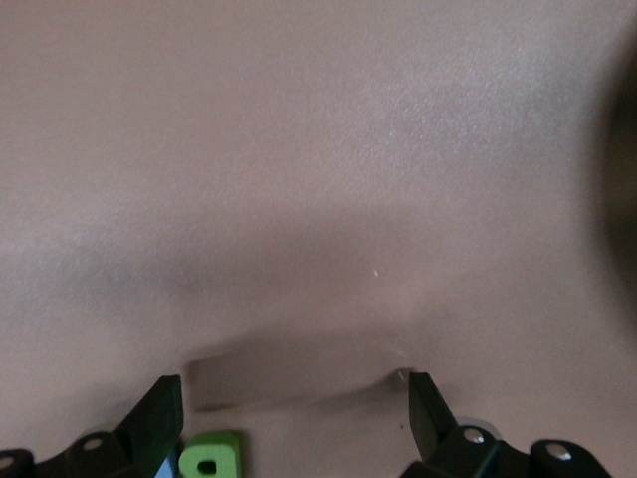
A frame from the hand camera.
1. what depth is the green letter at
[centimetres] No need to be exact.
About 15 cm.
